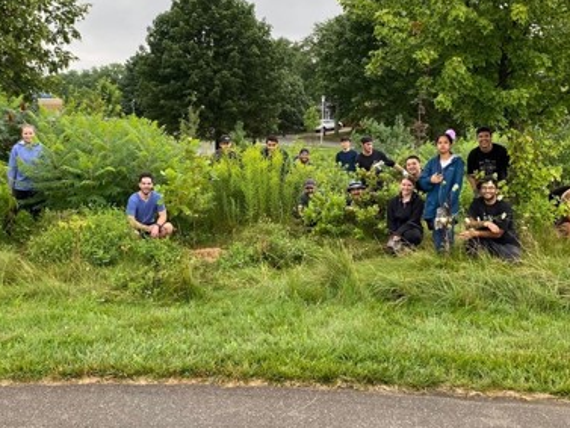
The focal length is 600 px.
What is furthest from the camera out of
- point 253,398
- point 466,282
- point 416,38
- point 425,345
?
point 416,38

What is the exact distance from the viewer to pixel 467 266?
6.34 metres

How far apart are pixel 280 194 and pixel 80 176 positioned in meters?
3.00

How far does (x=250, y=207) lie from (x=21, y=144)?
140 inches

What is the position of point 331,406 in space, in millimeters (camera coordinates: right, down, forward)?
(280, 1162, 3755)

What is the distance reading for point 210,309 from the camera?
18.3ft

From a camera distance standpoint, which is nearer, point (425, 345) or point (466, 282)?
point (425, 345)

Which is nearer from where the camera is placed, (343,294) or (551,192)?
(343,294)

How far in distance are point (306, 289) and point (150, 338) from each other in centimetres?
180

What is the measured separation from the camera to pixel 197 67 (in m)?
33.7

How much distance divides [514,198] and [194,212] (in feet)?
14.2

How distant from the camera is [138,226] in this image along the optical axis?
764 centimetres

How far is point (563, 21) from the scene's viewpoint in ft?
24.9

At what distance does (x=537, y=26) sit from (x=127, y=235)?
19.1 ft

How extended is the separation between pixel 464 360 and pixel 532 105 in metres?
5.17

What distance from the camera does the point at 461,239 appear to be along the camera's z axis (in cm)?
716

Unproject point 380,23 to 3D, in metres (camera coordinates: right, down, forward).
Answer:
(1.44, -2.90, 9.09)

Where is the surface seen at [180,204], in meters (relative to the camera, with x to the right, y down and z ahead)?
(-1.44, -0.13, 8.27)

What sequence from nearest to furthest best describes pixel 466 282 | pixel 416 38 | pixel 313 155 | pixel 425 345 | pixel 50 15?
pixel 425 345 → pixel 466 282 → pixel 416 38 → pixel 313 155 → pixel 50 15

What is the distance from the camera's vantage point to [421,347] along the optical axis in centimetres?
457

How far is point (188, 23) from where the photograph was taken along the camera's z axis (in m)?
34.6

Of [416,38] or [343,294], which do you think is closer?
[343,294]

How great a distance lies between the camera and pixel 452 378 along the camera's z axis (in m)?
4.12
